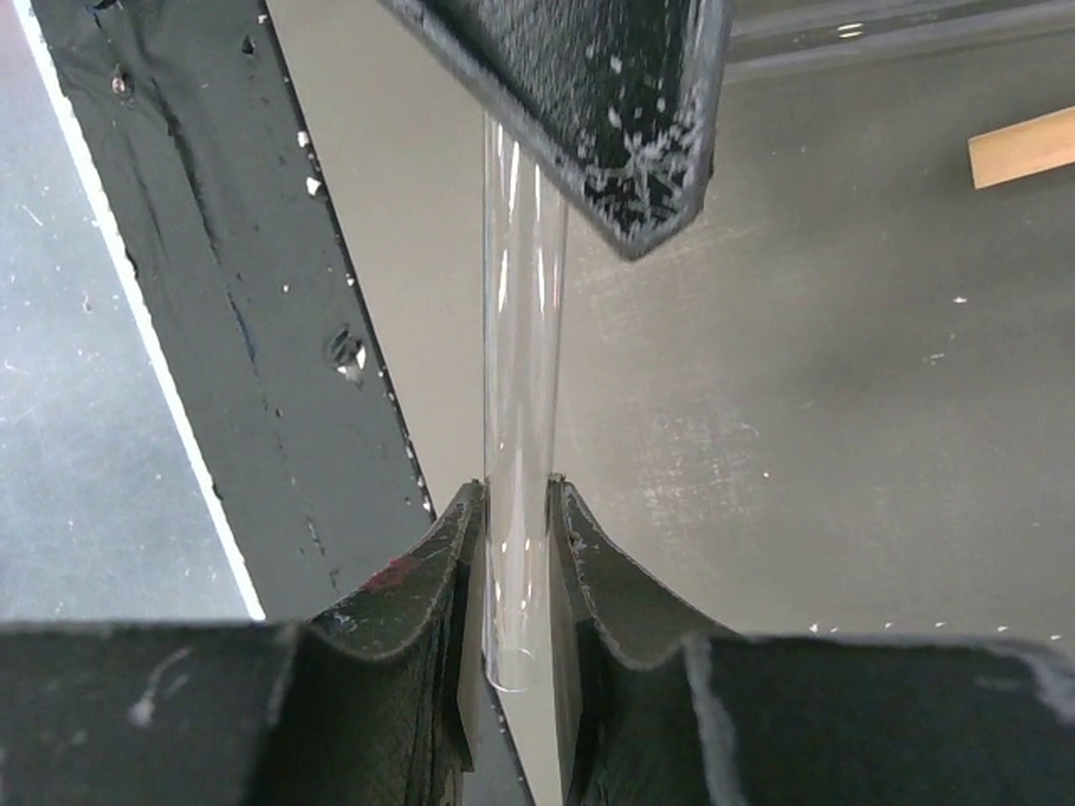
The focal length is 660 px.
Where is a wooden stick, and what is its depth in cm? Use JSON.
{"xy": [1032, 146], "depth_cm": 15.4}
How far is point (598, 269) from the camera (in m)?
0.214
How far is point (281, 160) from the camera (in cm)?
25.2
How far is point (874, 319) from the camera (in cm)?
18.5
